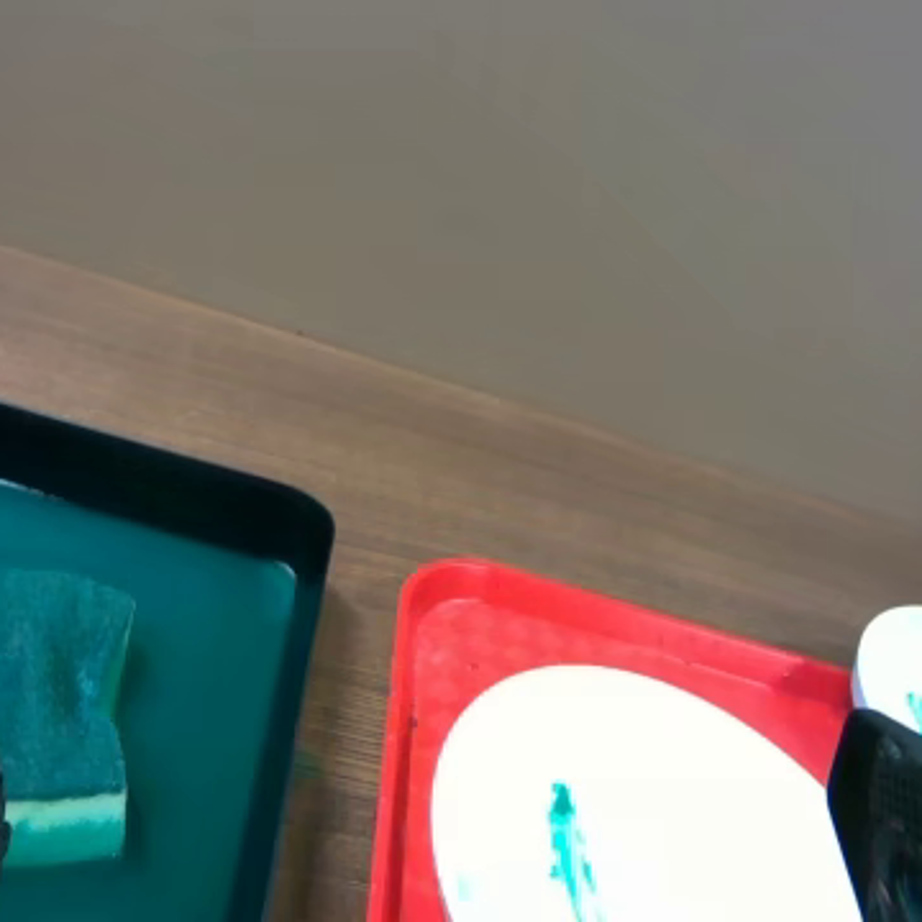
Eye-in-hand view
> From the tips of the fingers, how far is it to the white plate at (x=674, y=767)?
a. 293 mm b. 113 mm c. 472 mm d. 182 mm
a.
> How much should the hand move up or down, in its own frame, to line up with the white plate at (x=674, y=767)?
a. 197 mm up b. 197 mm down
b.
